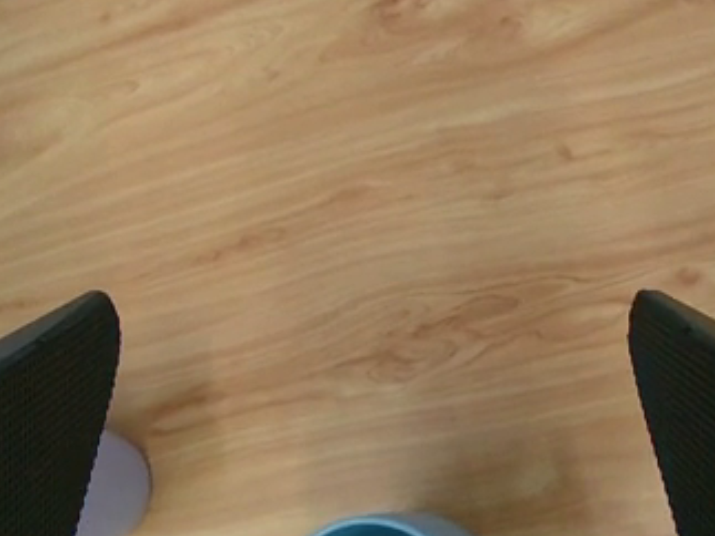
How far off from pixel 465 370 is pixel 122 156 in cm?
23.5

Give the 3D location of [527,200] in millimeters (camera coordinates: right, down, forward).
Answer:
(85, -34, 422)

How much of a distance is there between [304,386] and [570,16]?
23.3cm

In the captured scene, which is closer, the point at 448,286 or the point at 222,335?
the point at 448,286

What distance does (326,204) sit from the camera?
0.46m

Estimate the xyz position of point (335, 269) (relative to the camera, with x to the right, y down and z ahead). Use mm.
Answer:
(-11, 0, 448)

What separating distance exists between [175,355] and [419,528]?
20.0 cm

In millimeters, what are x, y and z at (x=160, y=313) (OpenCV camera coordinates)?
(-107, 24, 475)

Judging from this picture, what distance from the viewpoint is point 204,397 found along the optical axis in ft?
1.50

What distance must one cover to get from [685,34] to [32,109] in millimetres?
380

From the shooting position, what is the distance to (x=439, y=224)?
1.425ft

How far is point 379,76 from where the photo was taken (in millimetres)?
458

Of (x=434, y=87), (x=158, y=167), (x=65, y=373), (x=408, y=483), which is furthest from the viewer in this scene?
(x=158, y=167)

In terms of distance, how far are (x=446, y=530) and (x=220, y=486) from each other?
0.14 meters

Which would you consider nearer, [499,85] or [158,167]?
[499,85]

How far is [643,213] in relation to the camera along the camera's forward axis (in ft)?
1.33

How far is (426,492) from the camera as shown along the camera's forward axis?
1.364 ft

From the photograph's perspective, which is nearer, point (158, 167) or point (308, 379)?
point (308, 379)

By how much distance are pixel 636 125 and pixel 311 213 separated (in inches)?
6.77

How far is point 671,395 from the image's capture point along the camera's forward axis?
13.4 centimetres

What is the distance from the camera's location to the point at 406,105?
450 mm

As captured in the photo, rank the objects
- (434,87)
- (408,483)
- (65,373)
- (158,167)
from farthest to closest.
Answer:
(158,167) > (434,87) > (408,483) > (65,373)

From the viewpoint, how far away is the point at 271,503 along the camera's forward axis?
438mm
